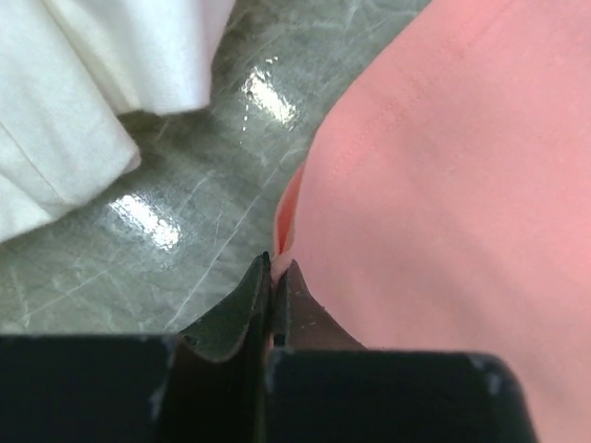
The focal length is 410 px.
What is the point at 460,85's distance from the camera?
173mm

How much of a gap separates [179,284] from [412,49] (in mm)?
139

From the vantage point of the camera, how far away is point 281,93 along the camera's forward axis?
0.548 feet

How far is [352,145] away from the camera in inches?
6.85

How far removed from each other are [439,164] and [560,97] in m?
0.061

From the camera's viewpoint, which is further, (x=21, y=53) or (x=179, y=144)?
(x=179, y=144)

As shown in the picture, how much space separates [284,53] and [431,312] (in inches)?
5.12

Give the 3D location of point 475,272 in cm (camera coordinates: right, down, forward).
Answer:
(8.3, 2.4, 18.9)

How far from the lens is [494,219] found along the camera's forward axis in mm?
187

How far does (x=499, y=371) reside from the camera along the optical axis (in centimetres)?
3.3

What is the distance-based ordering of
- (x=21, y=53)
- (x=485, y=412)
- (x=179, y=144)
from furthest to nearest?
(x=179, y=144)
(x=21, y=53)
(x=485, y=412)

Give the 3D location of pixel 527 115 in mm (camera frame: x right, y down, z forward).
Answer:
(102, -47, 179)

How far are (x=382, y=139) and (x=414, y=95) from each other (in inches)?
0.88

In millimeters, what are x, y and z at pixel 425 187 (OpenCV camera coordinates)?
(58, -15, 181)

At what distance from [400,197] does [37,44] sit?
0.140 metres

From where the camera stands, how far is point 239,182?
0.562ft

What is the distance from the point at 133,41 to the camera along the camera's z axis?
3.21 inches

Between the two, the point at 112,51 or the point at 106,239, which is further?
the point at 106,239

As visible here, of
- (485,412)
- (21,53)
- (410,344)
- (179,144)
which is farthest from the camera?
(410,344)

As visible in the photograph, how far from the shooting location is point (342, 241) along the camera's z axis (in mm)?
181

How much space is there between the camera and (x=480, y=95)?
174 millimetres

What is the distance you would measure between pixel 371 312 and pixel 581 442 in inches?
5.14
